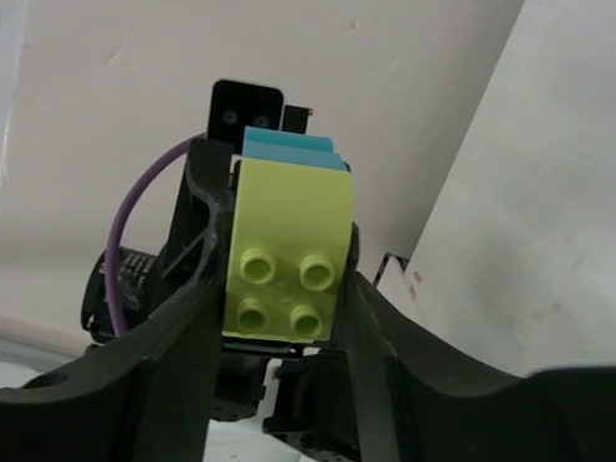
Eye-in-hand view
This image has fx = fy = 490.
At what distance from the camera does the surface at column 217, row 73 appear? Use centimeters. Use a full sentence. The camera's distance to the surface at column 217, row 73 comes out to 61.3 cm.
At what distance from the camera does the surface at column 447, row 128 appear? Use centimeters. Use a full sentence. The camera's distance to the surface at column 447, row 128 comes out to 65.4 cm.
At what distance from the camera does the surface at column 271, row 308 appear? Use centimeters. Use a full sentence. The camera's distance to the surface at column 271, row 308 comes out to 13.9 cm.
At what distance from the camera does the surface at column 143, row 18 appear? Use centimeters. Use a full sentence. The camera's distance to the surface at column 143, row 18 comes out to 58.4 cm.
